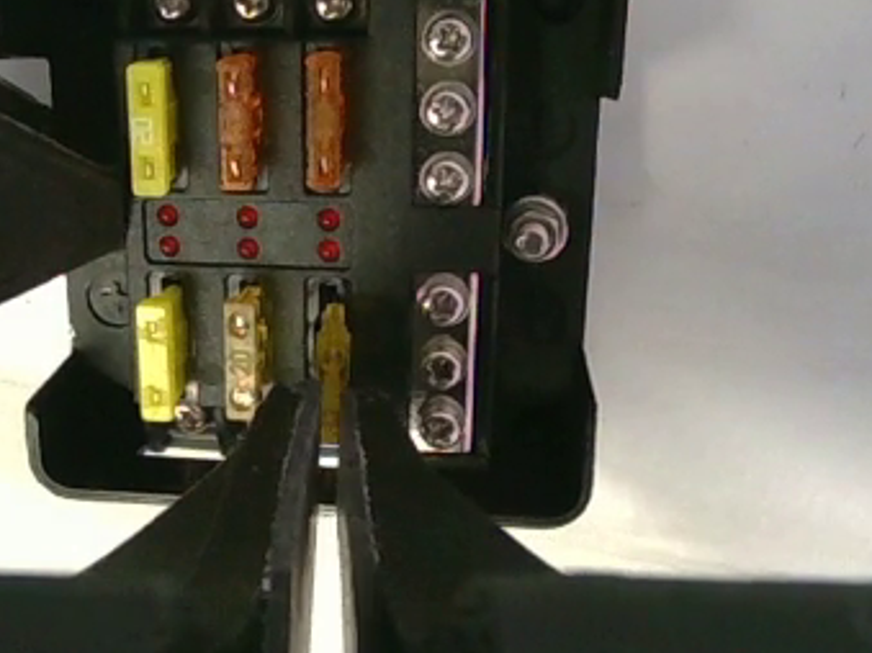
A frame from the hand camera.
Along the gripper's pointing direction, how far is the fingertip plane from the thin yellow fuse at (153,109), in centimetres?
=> Looks like 3.2 centimetres.
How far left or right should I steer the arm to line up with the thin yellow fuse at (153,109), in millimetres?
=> Just about 23 millimetres to the left.
